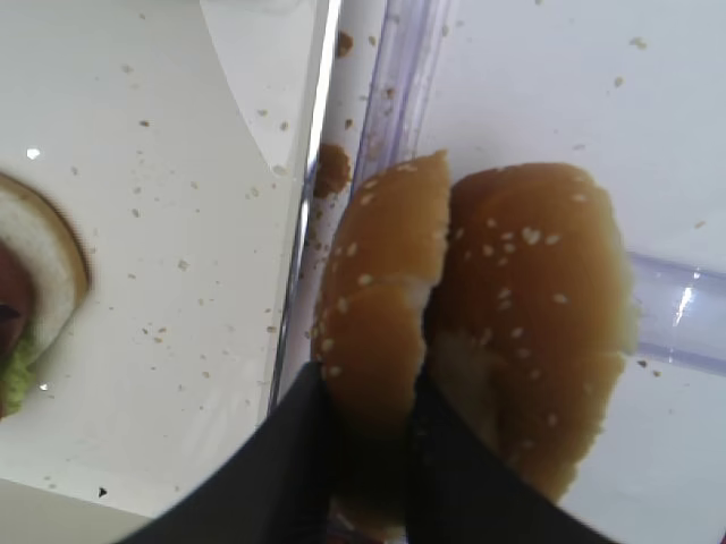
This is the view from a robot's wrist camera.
Camera-to-point at (x=163, y=455) range? No need to be exact.
0.24 m
Camera-to-point at (x=168, y=67) range? No need to be exact.
0.18 m
Camera-to-point at (x=661, y=383) range? No need to be exact.
0.20 m
Camera-to-point at (x=473, y=98) range? No need to be exact.
0.17 m
Camera-to-point at (x=441, y=331) range? No need to be exact.
0.13 m
Camera-to-point at (x=142, y=394) range? No need to be exact.
0.23 m
From the camera, how far is the point at (x=224, y=439)? No need to be exact.
0.23 m
The point at (x=441, y=331) to the point at (x=224, y=439), how far? No need to be exact.
0.14 m
